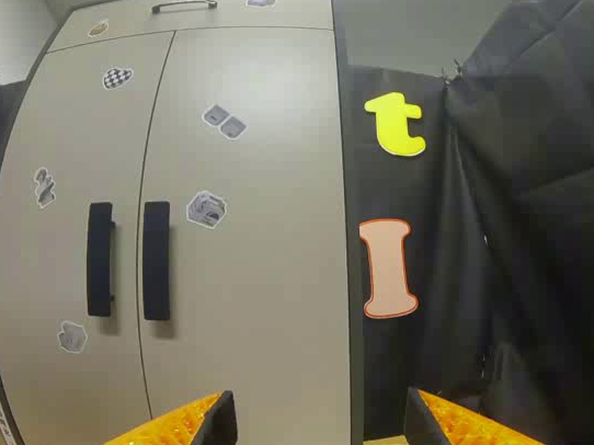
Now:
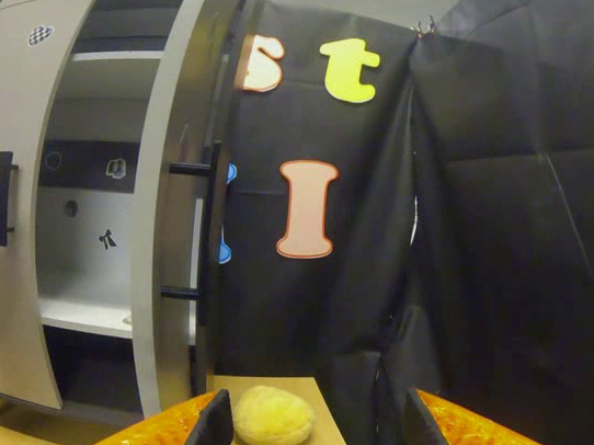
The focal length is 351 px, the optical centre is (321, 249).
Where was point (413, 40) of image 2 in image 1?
[443, 87]
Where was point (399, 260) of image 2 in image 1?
[482, 301]
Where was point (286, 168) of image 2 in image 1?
[362, 229]
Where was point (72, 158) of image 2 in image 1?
hidden
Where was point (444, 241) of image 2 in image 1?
[529, 272]
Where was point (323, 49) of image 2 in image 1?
[368, 107]
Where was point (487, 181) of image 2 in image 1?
[565, 201]
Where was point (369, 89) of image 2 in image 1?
[419, 140]
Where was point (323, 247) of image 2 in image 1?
[409, 302]
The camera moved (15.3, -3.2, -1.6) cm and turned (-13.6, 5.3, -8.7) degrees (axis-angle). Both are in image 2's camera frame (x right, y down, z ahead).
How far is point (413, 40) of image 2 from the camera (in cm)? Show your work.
Same point in image 1: (443, 87)
Lens distortion: too large to triangulate
Depth ≈ 104.9 cm
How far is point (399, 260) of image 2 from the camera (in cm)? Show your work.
Same point in image 1: (482, 301)
Lens distortion: too large to triangulate
Depth ≈ 114.1 cm
